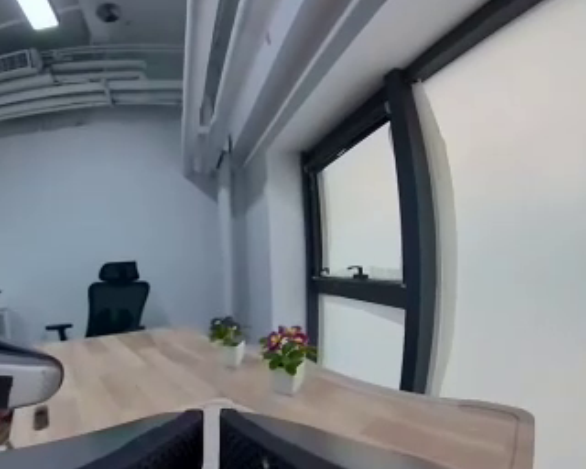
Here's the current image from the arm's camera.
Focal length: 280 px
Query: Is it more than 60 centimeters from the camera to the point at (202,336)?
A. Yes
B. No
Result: A
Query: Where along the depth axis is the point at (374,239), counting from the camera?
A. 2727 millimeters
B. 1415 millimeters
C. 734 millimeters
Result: B
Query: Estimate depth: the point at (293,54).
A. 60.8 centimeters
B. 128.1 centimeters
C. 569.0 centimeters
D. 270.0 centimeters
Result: B
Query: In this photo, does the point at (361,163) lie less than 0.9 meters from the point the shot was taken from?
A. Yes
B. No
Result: B
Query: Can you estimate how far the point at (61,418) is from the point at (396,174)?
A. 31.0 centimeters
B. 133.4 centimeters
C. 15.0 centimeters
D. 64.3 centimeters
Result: B
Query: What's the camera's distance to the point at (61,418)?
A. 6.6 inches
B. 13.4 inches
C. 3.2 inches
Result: B
